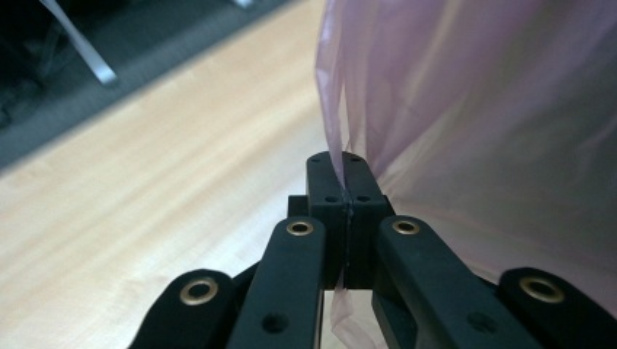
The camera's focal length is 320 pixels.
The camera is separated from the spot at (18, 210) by 24.8 cm.
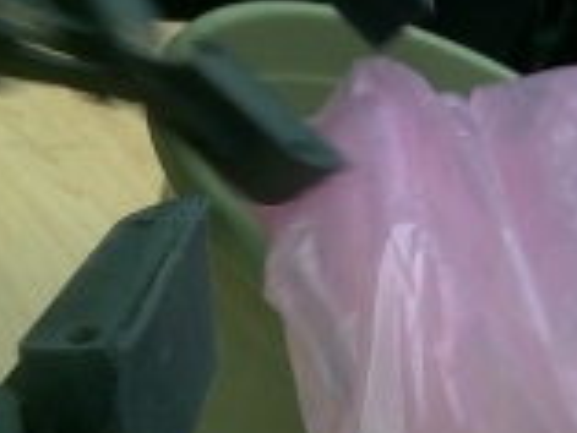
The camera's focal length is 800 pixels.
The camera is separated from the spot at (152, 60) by 14.8 cm.
